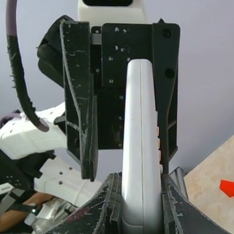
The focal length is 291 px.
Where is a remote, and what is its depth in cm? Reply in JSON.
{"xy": [141, 144], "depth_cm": 12.7}
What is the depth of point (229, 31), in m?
0.721
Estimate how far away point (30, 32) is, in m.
0.712
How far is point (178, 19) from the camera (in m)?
0.706
